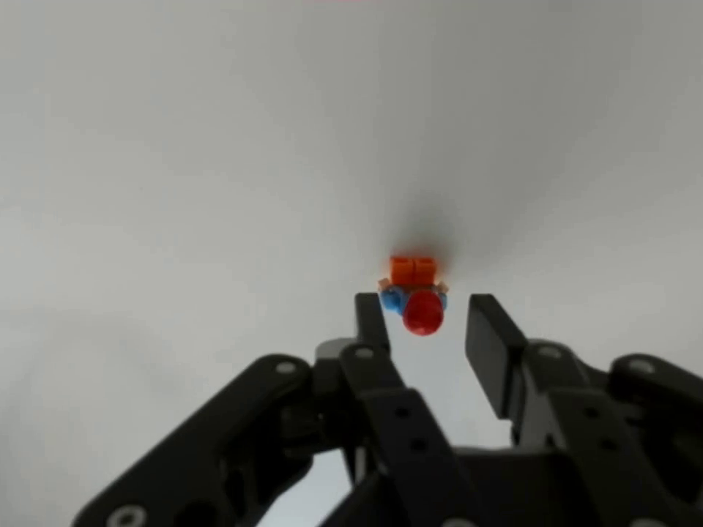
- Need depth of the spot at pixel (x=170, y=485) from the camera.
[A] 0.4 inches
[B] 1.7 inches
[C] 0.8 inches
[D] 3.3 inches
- D
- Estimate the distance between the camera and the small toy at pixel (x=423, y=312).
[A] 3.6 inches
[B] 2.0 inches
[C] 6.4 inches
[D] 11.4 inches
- C
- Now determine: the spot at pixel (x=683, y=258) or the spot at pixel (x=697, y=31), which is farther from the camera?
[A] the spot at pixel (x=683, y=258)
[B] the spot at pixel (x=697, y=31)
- A
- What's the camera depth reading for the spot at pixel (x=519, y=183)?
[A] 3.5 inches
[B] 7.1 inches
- B
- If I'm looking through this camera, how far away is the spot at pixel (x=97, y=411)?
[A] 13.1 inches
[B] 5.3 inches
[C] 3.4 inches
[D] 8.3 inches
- D
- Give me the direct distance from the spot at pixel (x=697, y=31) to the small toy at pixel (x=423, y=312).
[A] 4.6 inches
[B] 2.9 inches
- A
